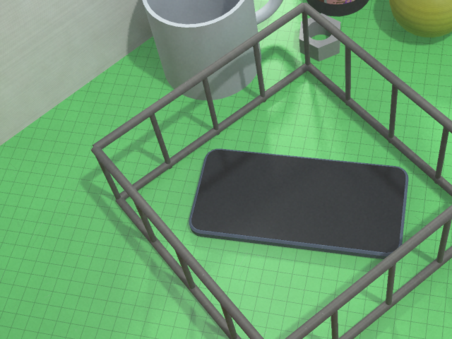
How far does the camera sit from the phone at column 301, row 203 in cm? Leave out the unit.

58.6

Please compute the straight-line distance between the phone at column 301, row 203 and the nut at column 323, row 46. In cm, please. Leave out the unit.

13.9

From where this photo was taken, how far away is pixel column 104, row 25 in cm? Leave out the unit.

65.2

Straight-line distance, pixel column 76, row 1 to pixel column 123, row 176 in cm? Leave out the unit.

16.0

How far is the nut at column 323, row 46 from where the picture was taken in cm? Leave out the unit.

64.9

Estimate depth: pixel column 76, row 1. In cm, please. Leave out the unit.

61.7

